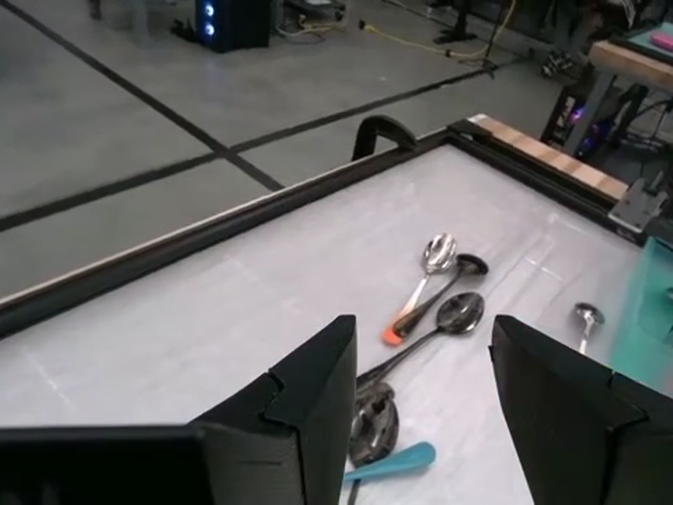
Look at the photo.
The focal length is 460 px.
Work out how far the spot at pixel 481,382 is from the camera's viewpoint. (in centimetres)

38.9

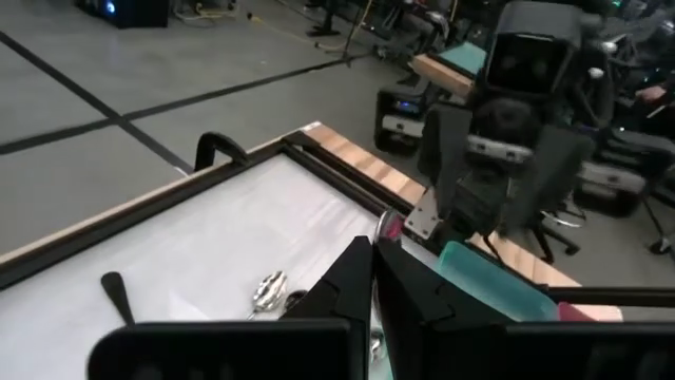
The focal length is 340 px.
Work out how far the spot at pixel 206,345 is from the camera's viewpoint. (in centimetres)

3.5

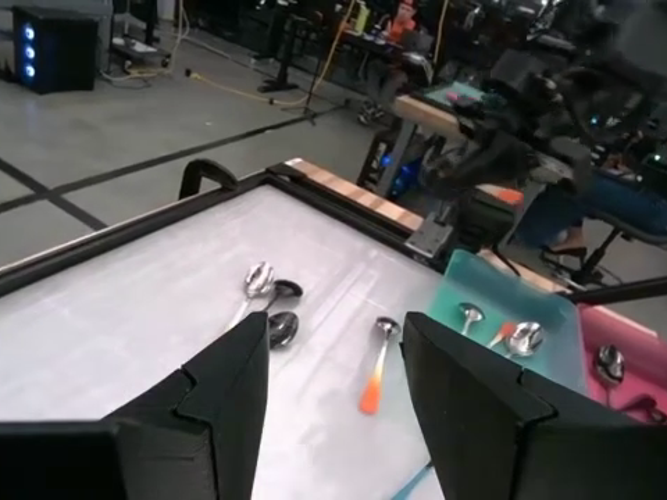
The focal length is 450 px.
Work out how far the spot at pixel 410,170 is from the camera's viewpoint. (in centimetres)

275.6

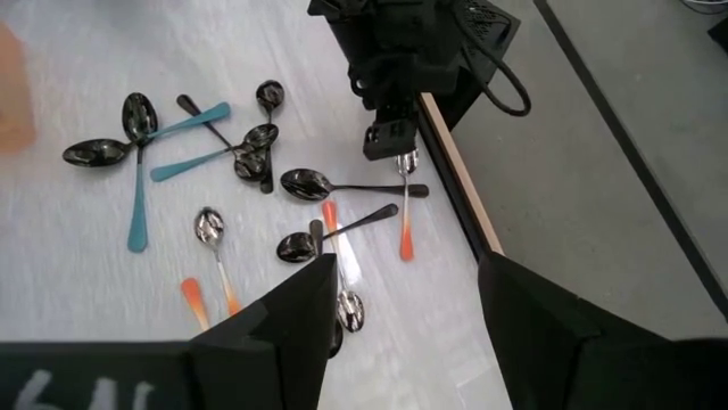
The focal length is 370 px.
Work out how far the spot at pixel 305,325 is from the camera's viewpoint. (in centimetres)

7.5

